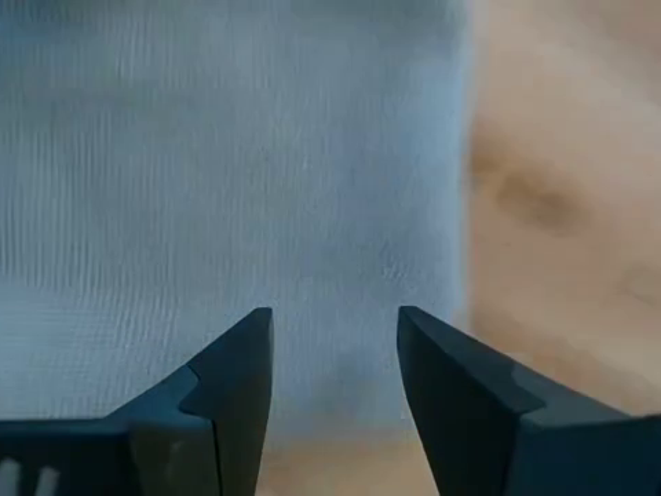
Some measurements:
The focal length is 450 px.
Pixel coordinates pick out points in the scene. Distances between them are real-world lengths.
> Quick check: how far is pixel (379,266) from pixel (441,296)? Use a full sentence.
The distance from pixel (379,266) to pixel (441,296) is 0.9in.
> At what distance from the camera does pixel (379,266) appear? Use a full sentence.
Pixel (379,266) is at a depth of 5.7in.
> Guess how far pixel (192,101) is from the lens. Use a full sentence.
Judging by eye, pixel (192,101) is 5.4in from the camera.
